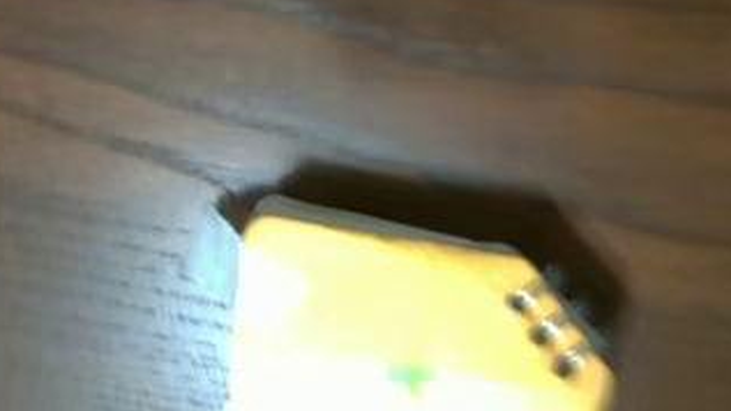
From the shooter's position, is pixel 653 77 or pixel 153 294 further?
pixel 153 294

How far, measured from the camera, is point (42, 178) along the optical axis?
0.590 ft

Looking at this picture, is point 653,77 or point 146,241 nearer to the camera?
point 653,77

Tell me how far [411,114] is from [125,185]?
0.230ft

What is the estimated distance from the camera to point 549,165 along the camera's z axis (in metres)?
0.16

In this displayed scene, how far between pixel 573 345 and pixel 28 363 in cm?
14.0

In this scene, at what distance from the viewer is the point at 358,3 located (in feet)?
0.51

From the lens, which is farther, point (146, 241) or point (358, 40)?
point (146, 241)

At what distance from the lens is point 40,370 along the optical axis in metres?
0.20

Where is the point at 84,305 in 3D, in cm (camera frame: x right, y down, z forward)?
(-7.1, 2.5, 19.0)

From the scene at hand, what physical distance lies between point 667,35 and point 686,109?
0.02m

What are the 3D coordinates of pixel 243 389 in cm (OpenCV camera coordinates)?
(-2.7, 4.1, 16.7)

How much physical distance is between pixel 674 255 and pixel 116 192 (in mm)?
128

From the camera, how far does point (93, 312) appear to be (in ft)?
0.62

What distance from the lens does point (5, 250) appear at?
188 mm

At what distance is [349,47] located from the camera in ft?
0.52

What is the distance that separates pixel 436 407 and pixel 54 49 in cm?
11.6

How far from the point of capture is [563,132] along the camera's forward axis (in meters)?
0.16

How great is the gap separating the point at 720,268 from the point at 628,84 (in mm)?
46

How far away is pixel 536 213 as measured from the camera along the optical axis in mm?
164

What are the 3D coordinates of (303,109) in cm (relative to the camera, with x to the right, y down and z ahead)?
(-1.4, -2.1, 16.4)
